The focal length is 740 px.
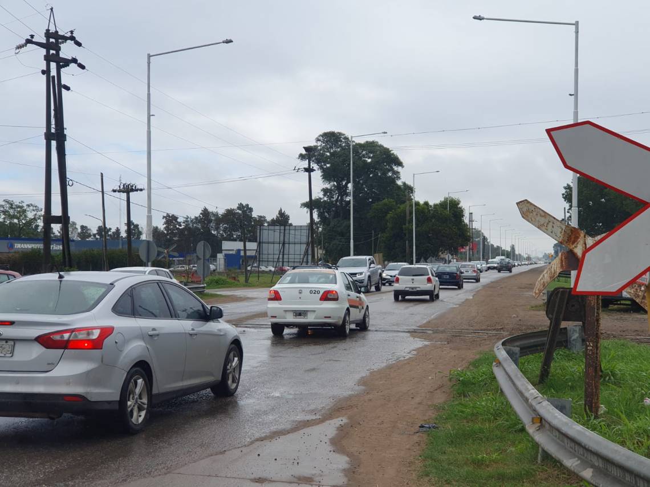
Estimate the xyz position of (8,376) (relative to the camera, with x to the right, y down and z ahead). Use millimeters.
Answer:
(-2757, 1161, 6426)

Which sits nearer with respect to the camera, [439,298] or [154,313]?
[154,313]

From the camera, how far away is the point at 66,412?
645 centimetres

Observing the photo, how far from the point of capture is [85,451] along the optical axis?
6445 millimetres

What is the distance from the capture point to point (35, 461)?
609 cm

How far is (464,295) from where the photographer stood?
3725 cm

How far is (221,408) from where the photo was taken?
8.62m

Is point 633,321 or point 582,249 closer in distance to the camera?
point 582,249

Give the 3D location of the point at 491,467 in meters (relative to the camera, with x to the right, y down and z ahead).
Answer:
(1.32, 1.78, 5.86)

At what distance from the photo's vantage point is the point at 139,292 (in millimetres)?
7695

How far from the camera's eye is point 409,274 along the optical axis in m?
31.6

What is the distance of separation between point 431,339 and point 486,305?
12242 mm

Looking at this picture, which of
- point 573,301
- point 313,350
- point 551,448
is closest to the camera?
point 551,448

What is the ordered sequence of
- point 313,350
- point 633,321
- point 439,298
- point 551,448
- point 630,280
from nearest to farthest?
point 630,280 < point 551,448 < point 313,350 < point 633,321 < point 439,298

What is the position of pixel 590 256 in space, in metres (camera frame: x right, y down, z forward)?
(1.65, 0.08, 4.58)

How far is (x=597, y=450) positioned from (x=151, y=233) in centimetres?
2918

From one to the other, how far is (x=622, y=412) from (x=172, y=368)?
4.44 m

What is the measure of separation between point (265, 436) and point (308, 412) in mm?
1245

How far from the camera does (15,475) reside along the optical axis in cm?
566

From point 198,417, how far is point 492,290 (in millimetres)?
35954

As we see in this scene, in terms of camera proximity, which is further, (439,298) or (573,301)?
(439,298)

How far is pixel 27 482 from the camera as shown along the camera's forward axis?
17.9 feet

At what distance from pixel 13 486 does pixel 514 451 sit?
393 centimetres
